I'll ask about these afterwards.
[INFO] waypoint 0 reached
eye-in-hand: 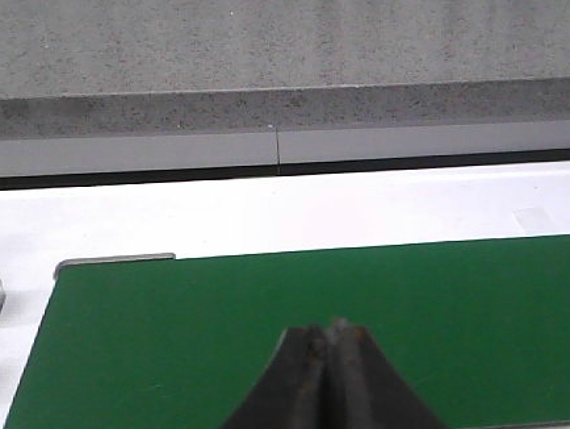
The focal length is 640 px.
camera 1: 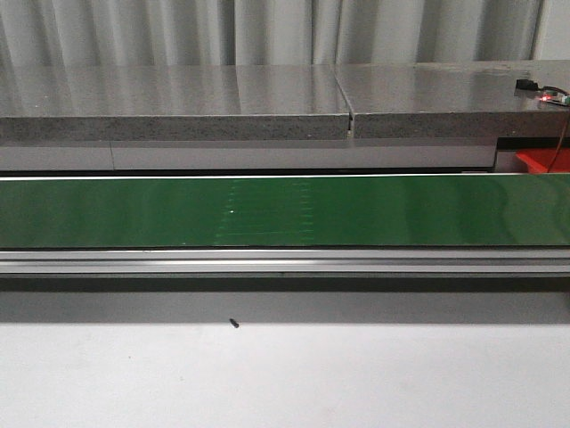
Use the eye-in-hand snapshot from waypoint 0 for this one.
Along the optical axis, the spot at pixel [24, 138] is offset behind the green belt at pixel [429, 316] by 22.2 cm.
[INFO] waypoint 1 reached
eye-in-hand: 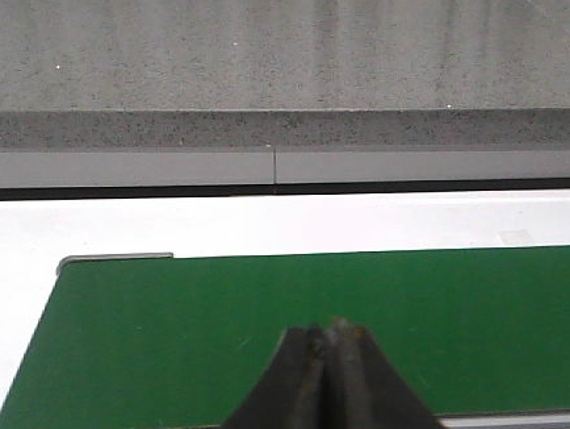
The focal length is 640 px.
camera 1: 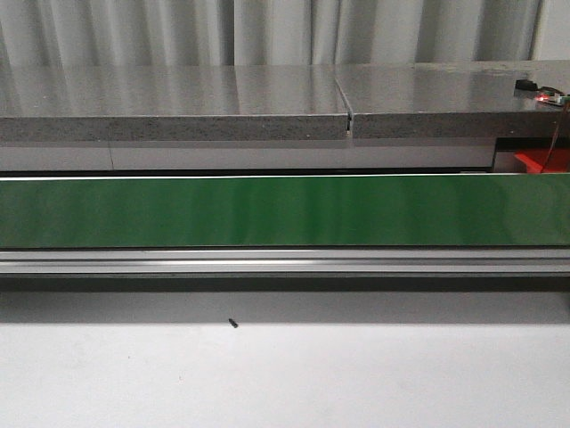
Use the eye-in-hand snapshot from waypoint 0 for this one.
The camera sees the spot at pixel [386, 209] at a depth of 59.2 cm.
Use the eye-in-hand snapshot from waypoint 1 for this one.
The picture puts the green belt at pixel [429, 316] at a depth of 40.9 cm.
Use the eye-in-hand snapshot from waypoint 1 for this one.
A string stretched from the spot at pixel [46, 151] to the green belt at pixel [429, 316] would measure 41.7 cm.
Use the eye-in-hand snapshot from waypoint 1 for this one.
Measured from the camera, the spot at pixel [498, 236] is 60.2 cm away.
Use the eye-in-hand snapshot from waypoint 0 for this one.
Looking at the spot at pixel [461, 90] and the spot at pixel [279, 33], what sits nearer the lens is the spot at pixel [461, 90].
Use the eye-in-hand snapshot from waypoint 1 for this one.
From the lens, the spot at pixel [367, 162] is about 65.4 cm away.
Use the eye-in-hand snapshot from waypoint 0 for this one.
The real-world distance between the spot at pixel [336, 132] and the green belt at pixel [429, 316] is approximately 27.2 cm.
